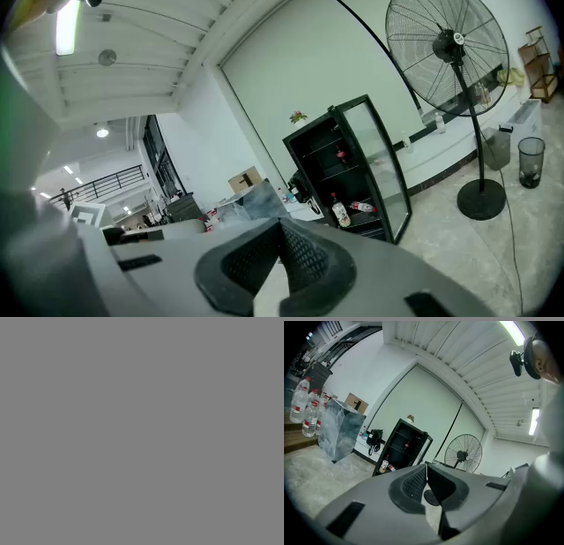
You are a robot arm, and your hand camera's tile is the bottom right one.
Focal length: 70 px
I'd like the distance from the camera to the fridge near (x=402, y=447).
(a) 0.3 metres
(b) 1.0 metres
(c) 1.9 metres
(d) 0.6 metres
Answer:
(b)
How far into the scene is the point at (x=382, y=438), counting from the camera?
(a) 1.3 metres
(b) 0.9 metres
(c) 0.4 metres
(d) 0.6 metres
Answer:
(a)
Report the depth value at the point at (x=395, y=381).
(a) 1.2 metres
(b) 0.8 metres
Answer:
(a)
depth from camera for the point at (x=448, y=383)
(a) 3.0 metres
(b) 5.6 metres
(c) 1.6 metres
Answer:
(c)
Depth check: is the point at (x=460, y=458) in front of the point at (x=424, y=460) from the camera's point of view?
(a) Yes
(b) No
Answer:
(a)
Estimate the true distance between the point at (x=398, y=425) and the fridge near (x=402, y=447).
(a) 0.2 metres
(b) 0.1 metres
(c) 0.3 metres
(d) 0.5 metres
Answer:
(d)
